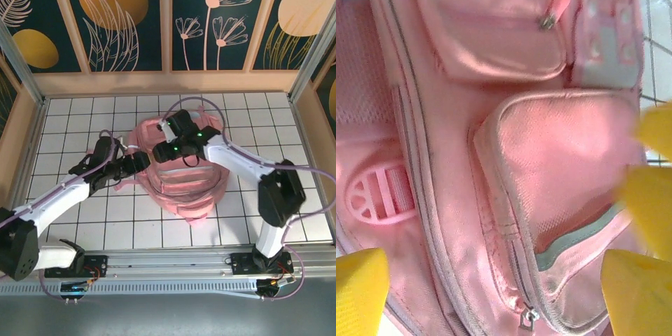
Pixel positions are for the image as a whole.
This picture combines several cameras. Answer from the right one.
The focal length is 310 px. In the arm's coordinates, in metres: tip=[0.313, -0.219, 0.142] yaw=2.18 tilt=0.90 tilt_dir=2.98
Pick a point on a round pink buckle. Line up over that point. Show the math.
Round pink buckle: at (378, 197)
Going straight down, the gripper lands at: (380, 233)
Error right in the picture ~ -0.003 m
Error up in the picture ~ 0.019 m
Picture right, in the arm's axes = (cos(yaw), sin(yaw)) = (cos(2.18), sin(2.18)) = (-0.572, 0.820)
Picture up, in the arm's axes = (-sin(yaw), cos(yaw)) = (-0.820, -0.572)
Move = error right * picture right + error up * picture up = -0.003 * (-0.572, 0.820) + 0.019 * (-0.820, -0.572) = (-0.014, -0.013) m
New position = tip + move = (0.313, -0.219) + (-0.014, -0.013) = (0.299, -0.232) m
Length of the move = sqrt((-0.014)**2 + (-0.013)**2) = 0.019 m
Lined up before the move (within 0.02 m)? 0.019 < 0.02, so yes
